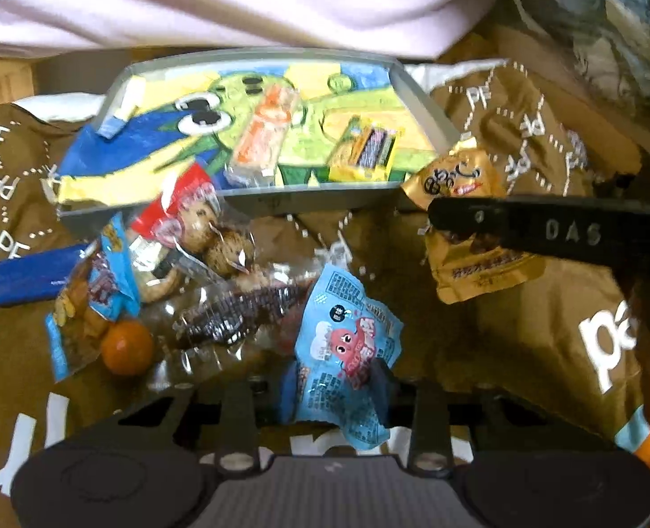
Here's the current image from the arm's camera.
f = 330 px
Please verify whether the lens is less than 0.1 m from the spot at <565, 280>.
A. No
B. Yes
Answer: A.
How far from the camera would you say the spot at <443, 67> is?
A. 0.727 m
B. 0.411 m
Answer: B.
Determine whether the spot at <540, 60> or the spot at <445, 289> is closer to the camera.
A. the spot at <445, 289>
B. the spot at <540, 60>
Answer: A.
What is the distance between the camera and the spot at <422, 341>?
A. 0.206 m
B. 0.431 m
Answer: A.
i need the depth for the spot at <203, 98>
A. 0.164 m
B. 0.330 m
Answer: B.
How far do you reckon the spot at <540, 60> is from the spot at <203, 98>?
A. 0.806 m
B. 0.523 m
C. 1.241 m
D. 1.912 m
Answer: B.
